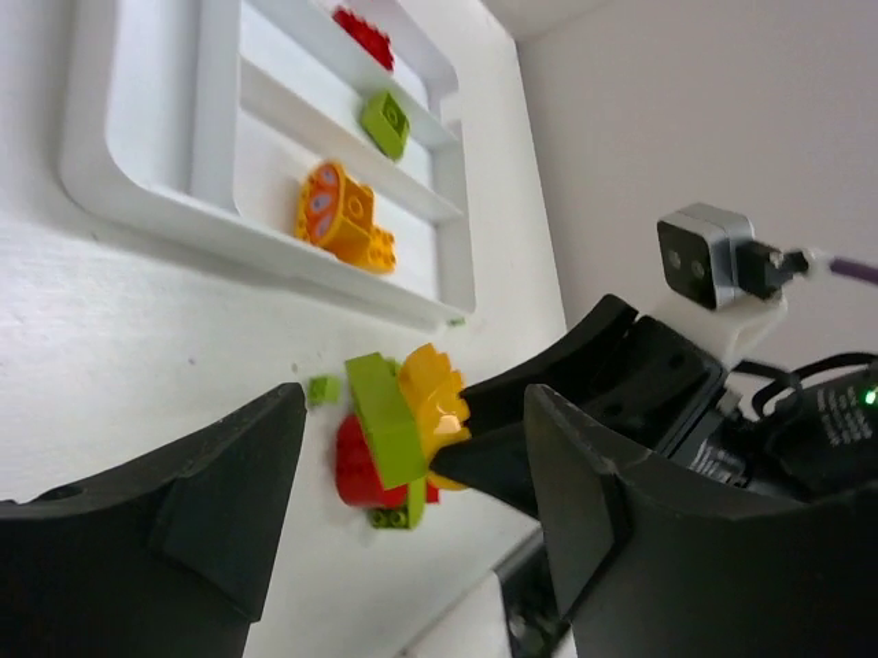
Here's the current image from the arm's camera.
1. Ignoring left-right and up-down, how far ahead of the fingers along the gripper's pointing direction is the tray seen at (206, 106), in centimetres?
20.0cm.
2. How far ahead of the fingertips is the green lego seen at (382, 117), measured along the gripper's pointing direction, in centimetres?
31.9cm.
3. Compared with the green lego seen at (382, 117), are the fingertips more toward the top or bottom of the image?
Bottom.
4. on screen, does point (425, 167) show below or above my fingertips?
Above.
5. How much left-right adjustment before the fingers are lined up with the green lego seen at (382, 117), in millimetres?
40mm to the left.
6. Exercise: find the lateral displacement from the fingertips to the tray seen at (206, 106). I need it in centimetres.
12.2cm to the left.
